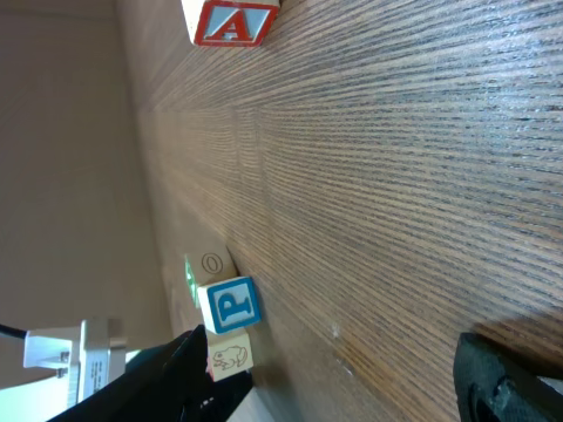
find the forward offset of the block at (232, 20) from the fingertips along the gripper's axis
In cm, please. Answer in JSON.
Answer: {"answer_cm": 9.0}
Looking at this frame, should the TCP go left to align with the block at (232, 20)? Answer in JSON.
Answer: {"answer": true}
